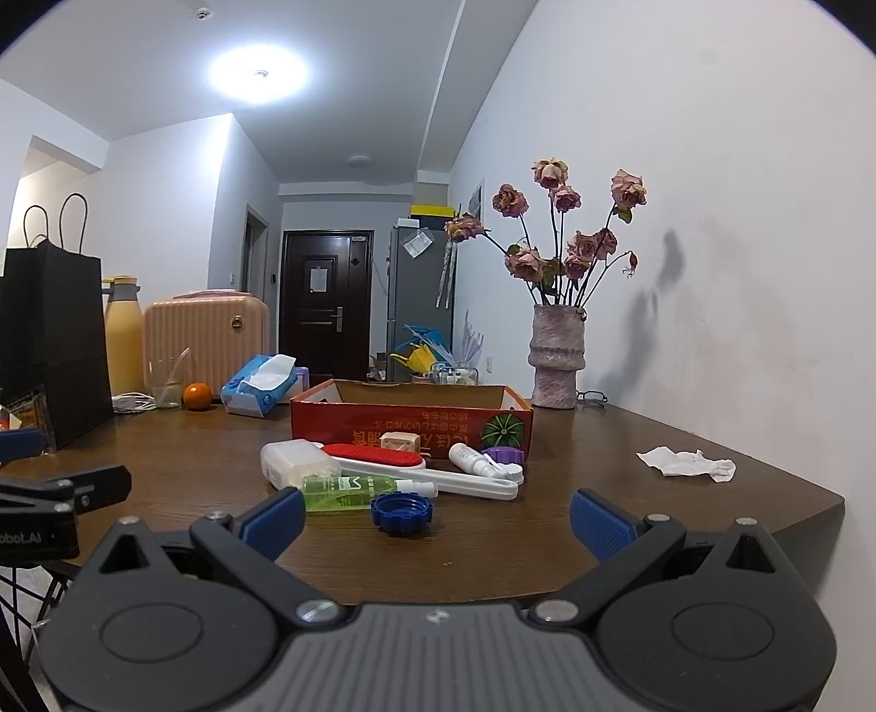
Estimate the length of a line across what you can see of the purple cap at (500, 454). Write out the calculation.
Physical span: about 5.5 cm
Edge pixels: (481, 452), (525, 457)
Apparent span = sqrt((525 - 481)^2 + (457 - 452)^2) = 44 px
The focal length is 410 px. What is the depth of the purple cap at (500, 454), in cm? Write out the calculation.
Depth = focal length * physical span / apparent span = 410 * 5.5 / 44 = 51.2 cm
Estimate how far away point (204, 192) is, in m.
2.50
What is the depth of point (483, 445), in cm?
53.9
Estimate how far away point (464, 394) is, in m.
0.76
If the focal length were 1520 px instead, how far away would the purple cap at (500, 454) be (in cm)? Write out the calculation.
Depth = focal length * physical span / apparent span = 1520 * 5.5 / 44 = 190.0 cm
